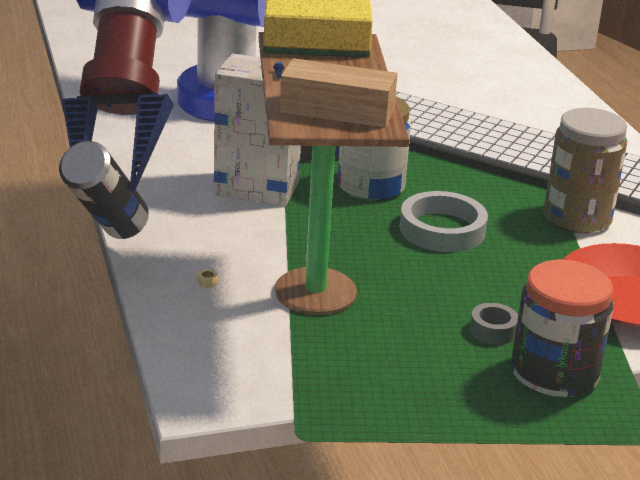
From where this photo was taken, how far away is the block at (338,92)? Estimated at 1.14 metres.
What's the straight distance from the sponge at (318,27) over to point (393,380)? About 0.35 metres apart.
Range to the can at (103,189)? Looks like 1.28 metres.
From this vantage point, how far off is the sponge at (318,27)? It's about 1.27 metres away.
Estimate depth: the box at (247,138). 1.48 metres from the camera.
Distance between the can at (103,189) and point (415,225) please I get 0.36 metres.
